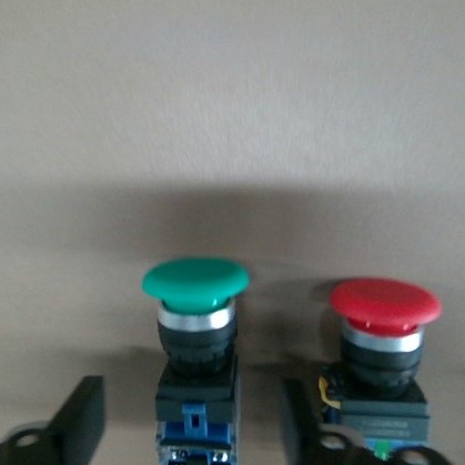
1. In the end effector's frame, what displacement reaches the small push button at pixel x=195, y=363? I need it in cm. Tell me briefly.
Roughly 0.1 centimeters to the right, 1.7 centimeters up and 0.7 centimeters back.
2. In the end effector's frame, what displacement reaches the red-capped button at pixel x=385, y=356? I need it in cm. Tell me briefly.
Roughly 6.9 centimeters to the right, 2.0 centimeters up and 0.8 centimeters back.
